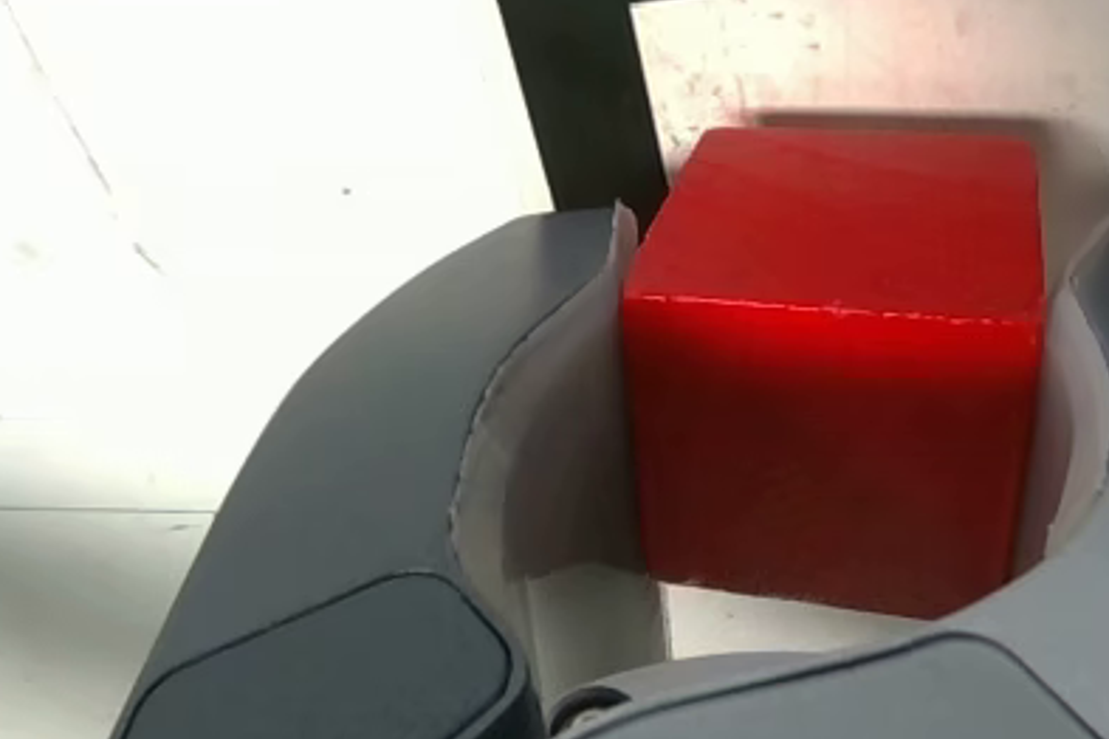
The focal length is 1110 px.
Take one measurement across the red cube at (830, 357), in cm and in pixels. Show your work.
Physical span ≈ 6.0 cm
Edges: (809, 599), (851, 121)
Apparent span = √((851 - 809)² + (599 - 121)²) = 480 px
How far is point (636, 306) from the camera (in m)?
0.109
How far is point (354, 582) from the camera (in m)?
0.076
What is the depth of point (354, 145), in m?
0.167
